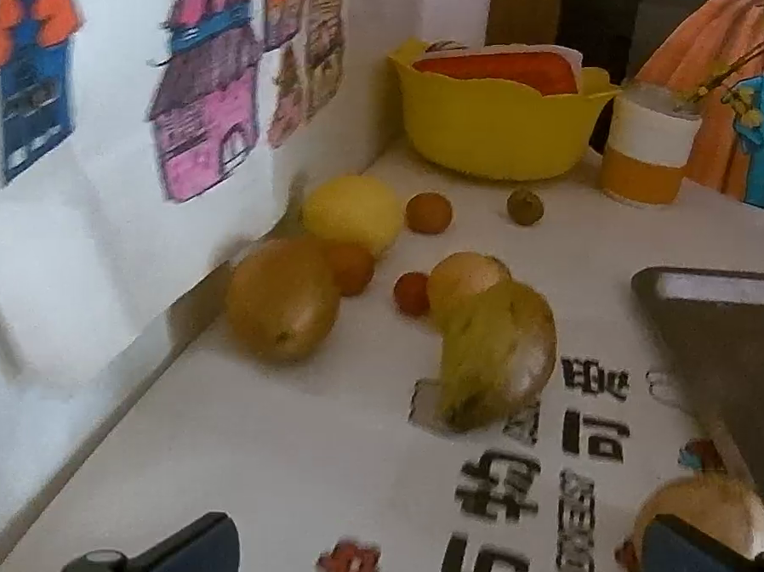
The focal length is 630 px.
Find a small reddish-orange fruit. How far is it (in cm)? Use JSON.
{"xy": [356, 262], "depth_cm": 35.6}
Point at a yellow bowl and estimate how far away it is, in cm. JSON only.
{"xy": [479, 127], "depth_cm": 49.0}
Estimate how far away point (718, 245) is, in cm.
51.3
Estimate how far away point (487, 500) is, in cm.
24.8
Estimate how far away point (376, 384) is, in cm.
30.0
